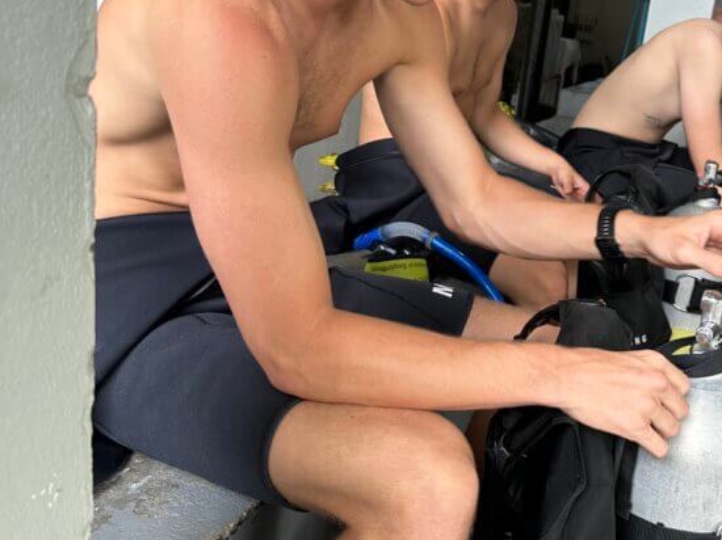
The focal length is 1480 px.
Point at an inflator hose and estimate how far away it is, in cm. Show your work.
Location: (429, 245)
Edge pixels: (376, 227), (503, 294)
Size in pixels = sqrt((503 - 376)**2 + (294 - 227)**2) = 144 px
True size ~ 23.4 cm
Depth = focal length * true size / size in pixels = 1480 * 23.4 / 144 = 240.5 cm
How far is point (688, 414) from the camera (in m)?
1.659
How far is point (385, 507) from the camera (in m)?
1.526
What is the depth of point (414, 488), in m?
1.518
